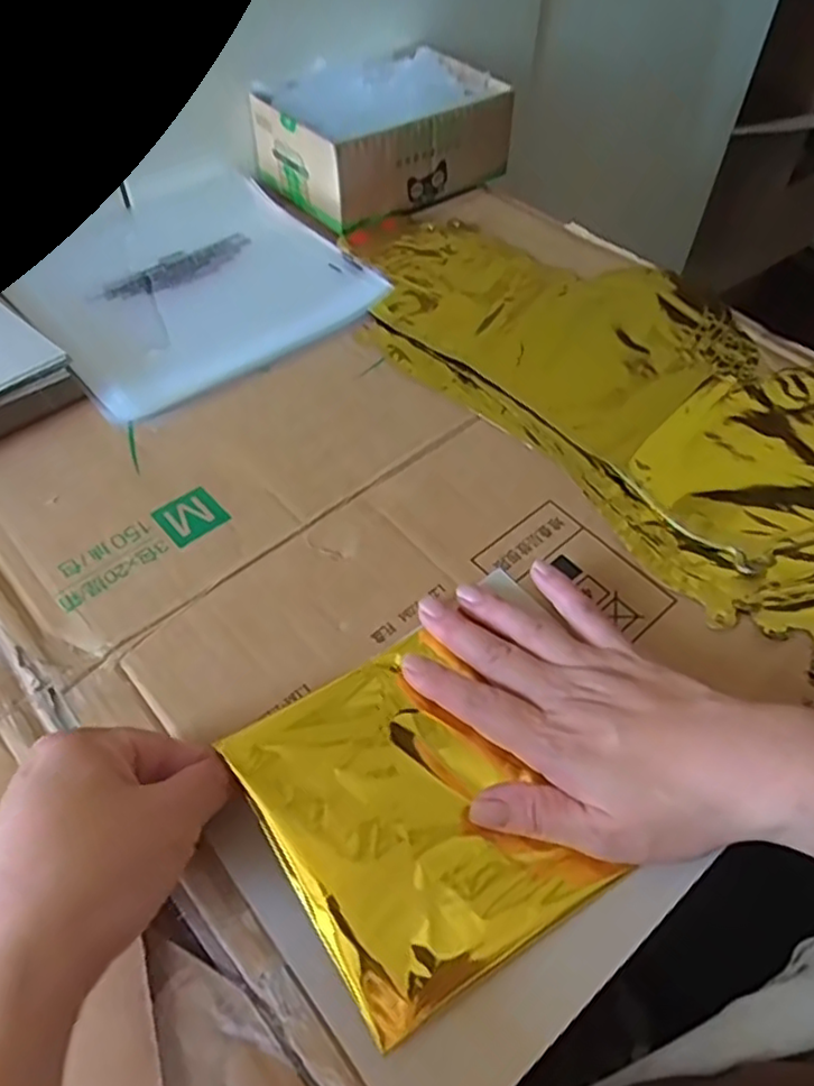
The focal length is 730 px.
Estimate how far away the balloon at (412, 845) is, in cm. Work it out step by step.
Edges: (308, 694), (508, 960)
Physical span ≈ 13.9 cm
Apparent span = √((508 - 308)² + (960 - 694)²) = 333 px
Distance from the camera = focal length · physical span / apparent span = 730 · 13.9 / 333 = 30.5 cm
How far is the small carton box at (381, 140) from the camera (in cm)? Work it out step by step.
Edges: (258, 172), (513, 89)
Physical span ≈ 22.1 cm
Apparent span = √((513 - 258)² + (172 - 89)²) = 268 px
Distance from the camera = focal length · physical span / apparent span = 730 · 22.1 / 268 = 60.2 cm
